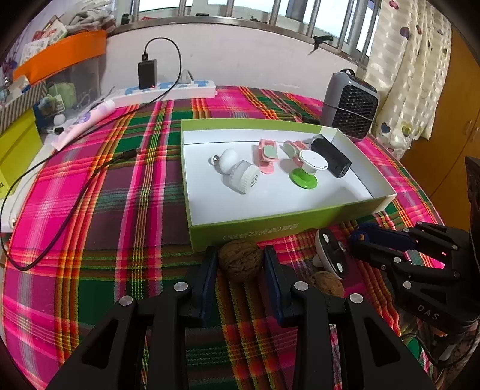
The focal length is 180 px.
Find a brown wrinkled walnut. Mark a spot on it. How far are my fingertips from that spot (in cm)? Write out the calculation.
Where the fingertips would meet: at (239, 252), depth ≈ 13.1 cm
Brown wrinkled walnut: at (240, 259), depth ≈ 10.9 cm
Ahead = object depth - fingertip depth = 10.9 - 13.1 = -2.2 cm
Right of the fingertips ≈ 0.1 cm
Down from the fingertips ≈ -0.1 cm
Total distance = √(ahead² + right² + down²) = √((-2.2)² + 0.1² + (-0.1)²) = 2.2 cm
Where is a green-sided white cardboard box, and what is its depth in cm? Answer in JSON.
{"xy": [224, 210], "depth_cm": 15.9}
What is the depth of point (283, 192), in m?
0.185
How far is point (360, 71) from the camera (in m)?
0.472
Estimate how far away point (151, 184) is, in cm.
16.7
